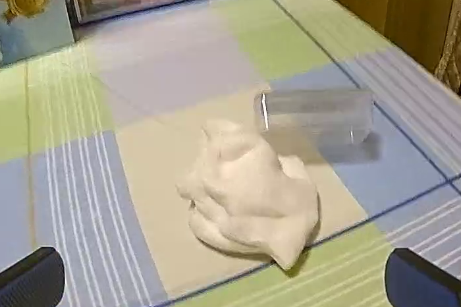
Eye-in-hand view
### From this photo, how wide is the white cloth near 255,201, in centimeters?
~8.6 cm

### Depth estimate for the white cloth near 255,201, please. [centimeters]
~29.3 cm

